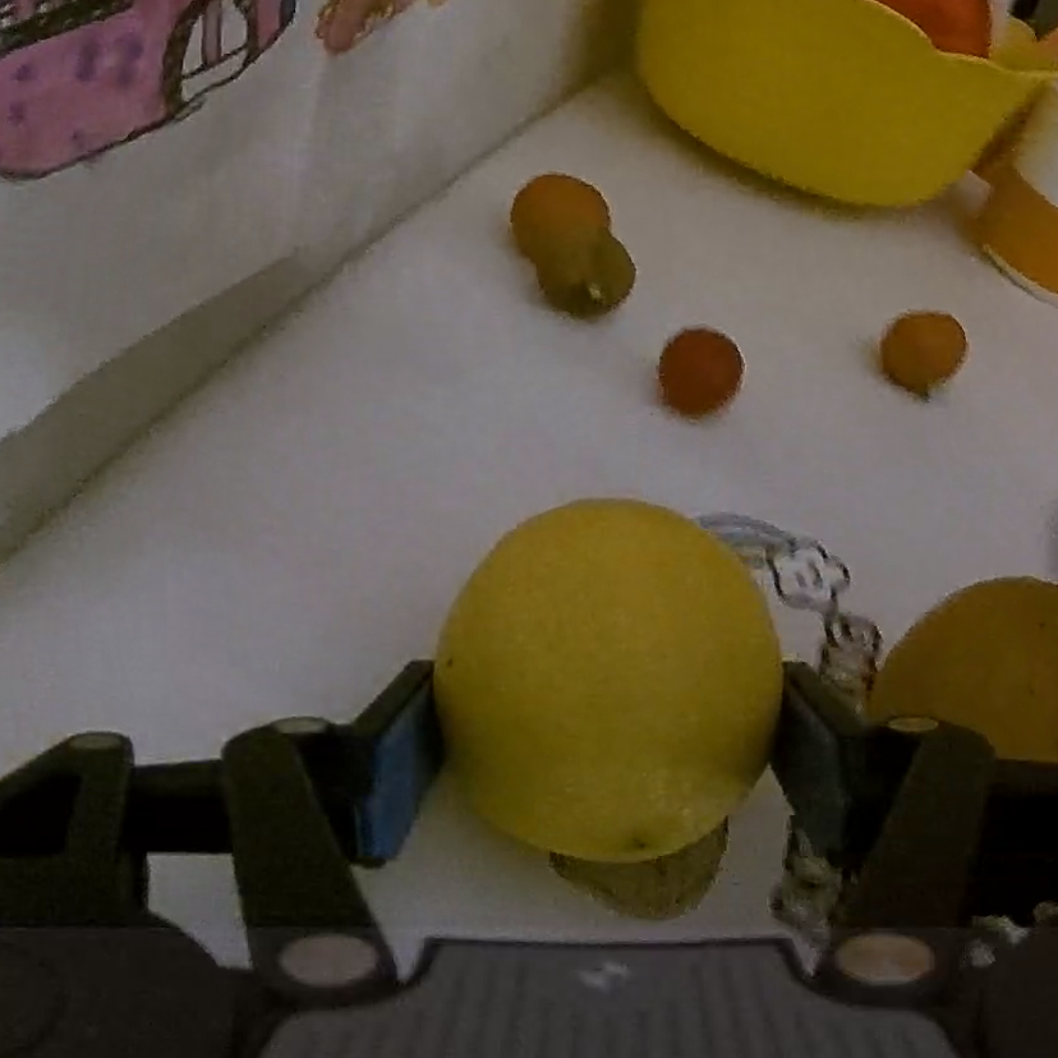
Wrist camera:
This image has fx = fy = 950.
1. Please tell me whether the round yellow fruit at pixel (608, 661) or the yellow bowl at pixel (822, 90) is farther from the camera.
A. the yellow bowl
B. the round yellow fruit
A. the yellow bowl
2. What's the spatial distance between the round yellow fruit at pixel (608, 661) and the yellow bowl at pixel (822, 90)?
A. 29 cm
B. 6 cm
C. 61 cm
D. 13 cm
A. 29 cm
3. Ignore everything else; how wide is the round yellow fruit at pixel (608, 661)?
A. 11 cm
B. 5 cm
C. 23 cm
B. 5 cm
